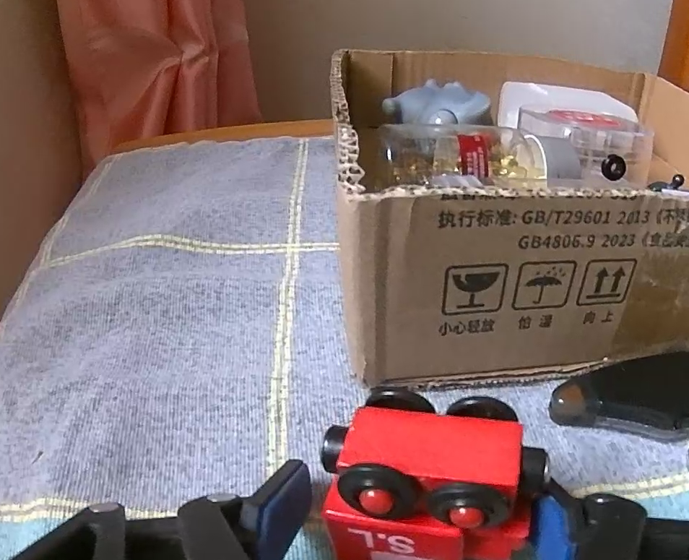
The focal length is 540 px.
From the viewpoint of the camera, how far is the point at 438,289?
166 mm

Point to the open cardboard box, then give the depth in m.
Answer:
(600, 293), 0.172 m

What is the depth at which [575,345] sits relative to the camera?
7.30 inches

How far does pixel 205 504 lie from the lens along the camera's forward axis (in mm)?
98

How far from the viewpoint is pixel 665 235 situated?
15.9 cm

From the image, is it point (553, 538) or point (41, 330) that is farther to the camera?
point (41, 330)

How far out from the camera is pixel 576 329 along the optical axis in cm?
18.1

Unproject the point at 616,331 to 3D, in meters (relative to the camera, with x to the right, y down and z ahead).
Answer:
(0.102, 0.018, 0.183)

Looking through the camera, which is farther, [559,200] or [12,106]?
[12,106]

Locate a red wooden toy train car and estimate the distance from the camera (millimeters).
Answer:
(430, 496), 110 millimeters

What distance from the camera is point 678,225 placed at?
157 millimetres

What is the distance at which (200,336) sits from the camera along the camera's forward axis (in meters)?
0.218

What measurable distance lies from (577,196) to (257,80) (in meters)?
0.861

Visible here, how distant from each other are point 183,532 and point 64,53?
2.285 ft

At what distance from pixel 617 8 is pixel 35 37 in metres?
0.924

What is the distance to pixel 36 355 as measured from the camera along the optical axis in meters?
0.206

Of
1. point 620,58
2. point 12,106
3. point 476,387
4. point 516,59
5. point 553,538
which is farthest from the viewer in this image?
point 620,58

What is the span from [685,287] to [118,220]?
0.955 ft

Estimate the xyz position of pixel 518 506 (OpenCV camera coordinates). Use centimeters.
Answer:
(4.2, 5.5, 11.7)
